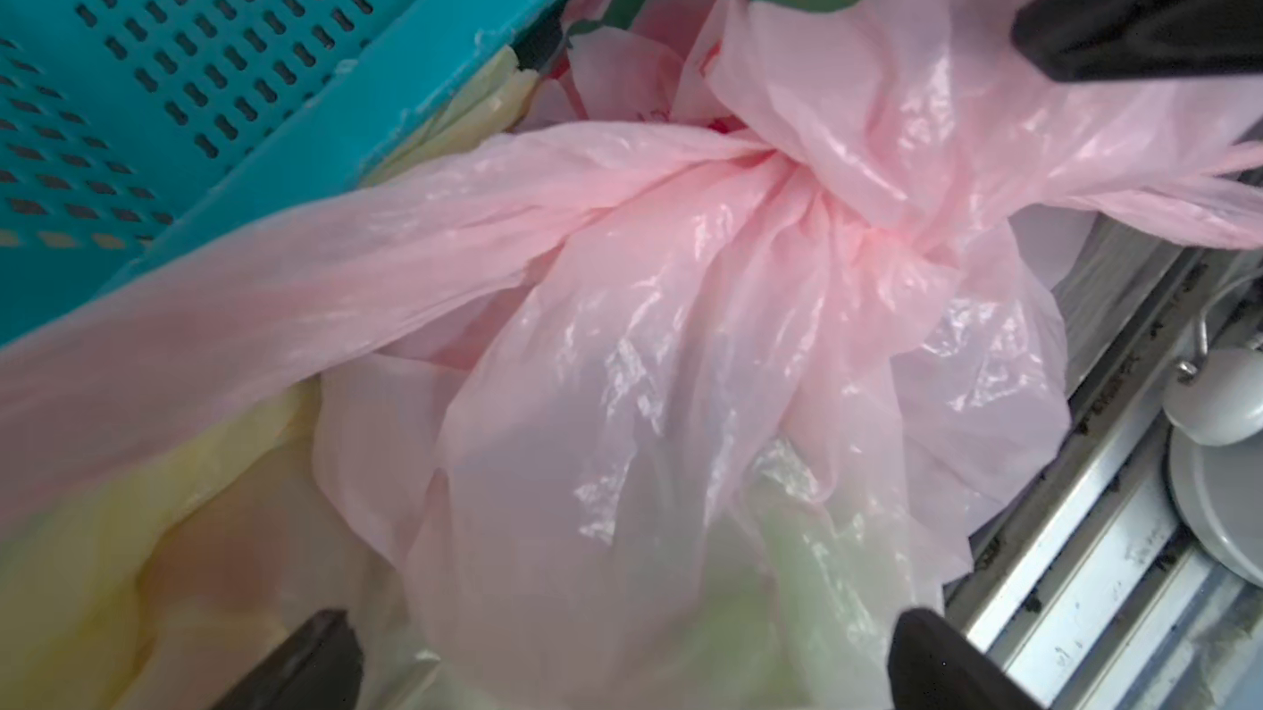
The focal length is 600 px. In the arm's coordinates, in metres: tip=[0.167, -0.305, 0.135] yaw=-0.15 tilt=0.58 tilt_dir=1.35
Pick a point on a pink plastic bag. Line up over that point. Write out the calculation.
Pink plastic bag: pixel (682, 357)
Spot straight below the gripper: (590, 505)
Error right in the picture ≈ 0.015 m
Error up in the picture ≈ 0.044 m
Picture right, in the arm's axes = (cos(yaw), sin(yaw)) = (cos(-0.15), sin(-0.15)) = (0.989, -0.149)
Picture up, in the arm's axes = (-sin(yaw), cos(yaw)) = (0.149, 0.989)
Move = error right * picture right + error up * picture up = 0.015 * (0.989, -0.149) + 0.044 * (0.149, 0.989) = (0.021, 0.041) m
Target = tip + move = (0.167, -0.305) + (0.021, 0.041) = (0.188, -0.264) m
Distance to move = sqrt(0.021^2 + 0.041^2) = 0.046 m
Lined up to begin with (within 0.02 m)? 0.046 >= 0.02, so no
